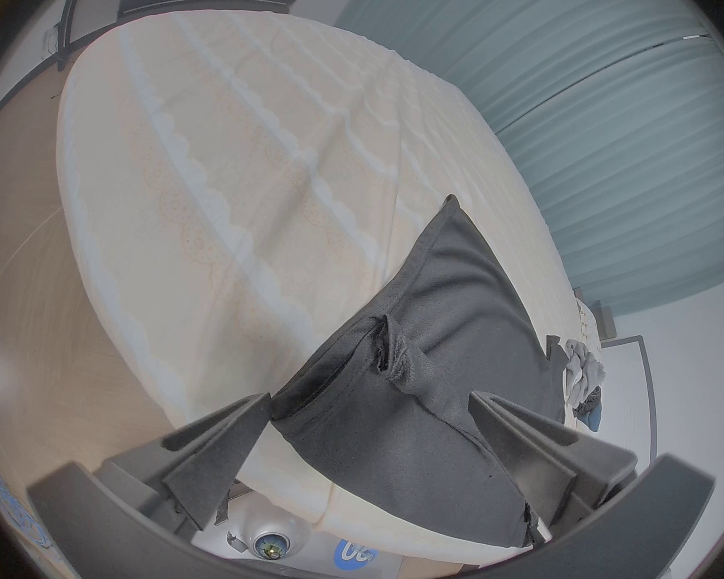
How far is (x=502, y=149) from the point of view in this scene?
78.6cm

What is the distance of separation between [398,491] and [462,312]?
0.552 ft

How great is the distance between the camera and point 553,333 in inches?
17.00

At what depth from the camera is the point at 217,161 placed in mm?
114

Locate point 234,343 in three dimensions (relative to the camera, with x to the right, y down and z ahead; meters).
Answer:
(-0.067, 0.028, 0.101)

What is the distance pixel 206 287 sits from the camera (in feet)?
0.33

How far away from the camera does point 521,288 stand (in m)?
0.34

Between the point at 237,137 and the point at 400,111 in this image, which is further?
the point at 400,111

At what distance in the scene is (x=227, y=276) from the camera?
0.11 meters

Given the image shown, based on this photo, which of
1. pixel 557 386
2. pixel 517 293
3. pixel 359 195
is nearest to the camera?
pixel 359 195

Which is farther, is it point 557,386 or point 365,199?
point 557,386

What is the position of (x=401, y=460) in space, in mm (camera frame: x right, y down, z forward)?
(27, 124, 128)

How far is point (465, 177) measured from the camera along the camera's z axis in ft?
1.06

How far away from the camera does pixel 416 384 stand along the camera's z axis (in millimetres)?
141

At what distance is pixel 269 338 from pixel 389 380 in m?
0.08

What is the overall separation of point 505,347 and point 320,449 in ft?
0.83

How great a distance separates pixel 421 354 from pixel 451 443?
9.6 centimetres

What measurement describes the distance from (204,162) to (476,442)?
321mm

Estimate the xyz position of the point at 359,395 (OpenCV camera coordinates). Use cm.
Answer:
(-0.2, 6.7, 12.7)

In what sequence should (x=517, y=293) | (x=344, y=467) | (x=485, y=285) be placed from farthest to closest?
(x=517, y=293)
(x=485, y=285)
(x=344, y=467)

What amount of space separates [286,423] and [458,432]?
6.15 inches

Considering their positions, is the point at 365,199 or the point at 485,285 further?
the point at 485,285

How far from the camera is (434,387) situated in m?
0.15
